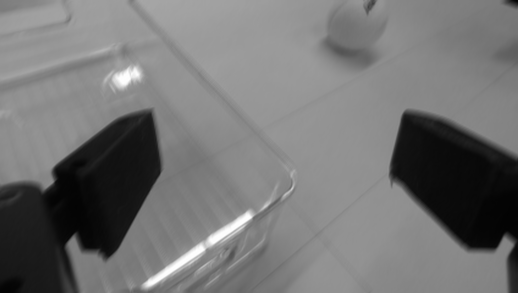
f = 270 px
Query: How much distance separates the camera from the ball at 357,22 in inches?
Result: 10.6 in
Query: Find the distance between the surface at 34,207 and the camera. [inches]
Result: 2.2 in
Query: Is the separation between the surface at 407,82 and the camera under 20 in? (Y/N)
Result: Y
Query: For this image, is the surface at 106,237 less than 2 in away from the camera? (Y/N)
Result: N
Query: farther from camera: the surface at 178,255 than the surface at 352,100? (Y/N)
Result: N
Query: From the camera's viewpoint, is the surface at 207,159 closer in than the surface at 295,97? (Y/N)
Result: Y
